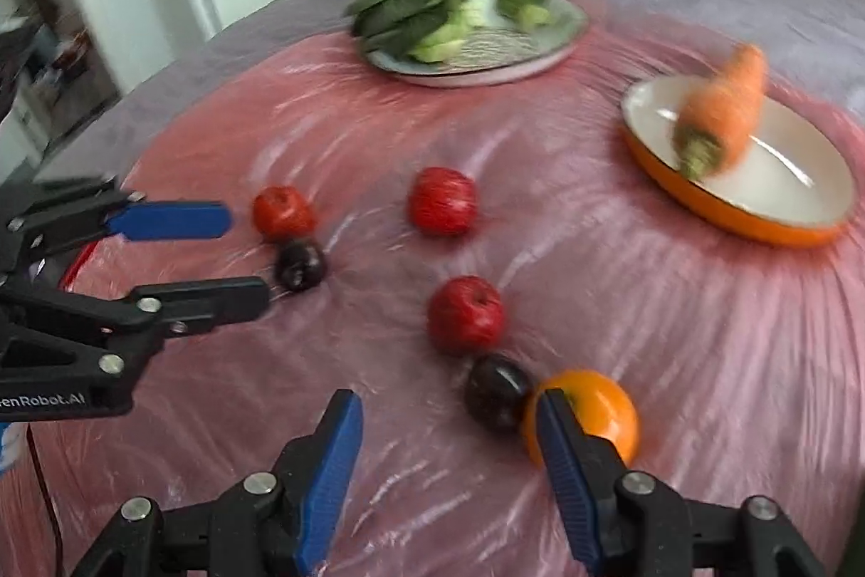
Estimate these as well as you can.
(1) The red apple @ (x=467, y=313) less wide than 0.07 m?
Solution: yes
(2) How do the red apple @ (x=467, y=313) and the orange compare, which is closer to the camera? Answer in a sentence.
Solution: The nearer one is the orange.
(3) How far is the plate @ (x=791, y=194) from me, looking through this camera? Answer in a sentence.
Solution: The plate @ (x=791, y=194) sits about 0.200 m away.
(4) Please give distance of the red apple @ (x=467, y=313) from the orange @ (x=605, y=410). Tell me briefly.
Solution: Roughly 0.064 m.
